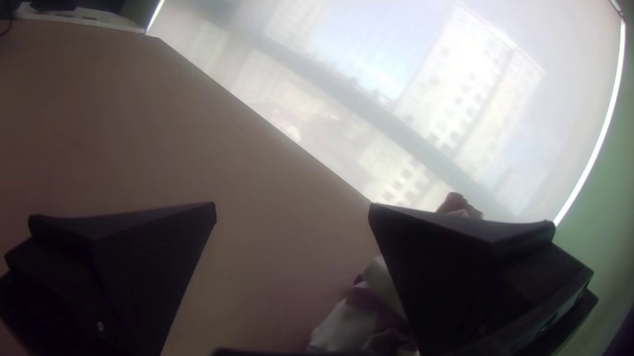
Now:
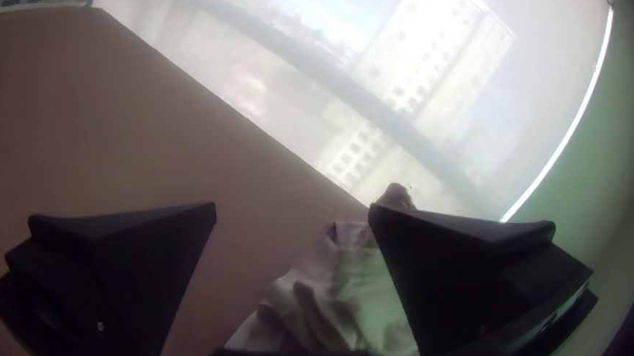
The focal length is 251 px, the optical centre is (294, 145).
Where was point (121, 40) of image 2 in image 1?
[182, 69]
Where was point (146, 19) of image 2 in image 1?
[200, 54]
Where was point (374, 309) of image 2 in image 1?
hidden
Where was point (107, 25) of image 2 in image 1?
[166, 54]
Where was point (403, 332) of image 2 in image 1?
hidden
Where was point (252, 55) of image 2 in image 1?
[307, 93]
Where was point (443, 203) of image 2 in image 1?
hidden
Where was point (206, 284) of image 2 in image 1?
[286, 285]
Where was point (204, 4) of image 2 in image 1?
[260, 43]
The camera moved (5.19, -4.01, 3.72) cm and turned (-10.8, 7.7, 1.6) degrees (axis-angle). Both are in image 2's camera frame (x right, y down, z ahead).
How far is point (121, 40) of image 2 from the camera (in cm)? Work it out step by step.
Same point in image 1: (182, 69)
Lens distortion: too large to triangulate
Estimated depth: about 50.4 cm
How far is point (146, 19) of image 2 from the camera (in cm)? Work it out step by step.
Same point in image 1: (200, 54)
Lens distortion: too large to triangulate
Estimated depth: about 71.9 cm
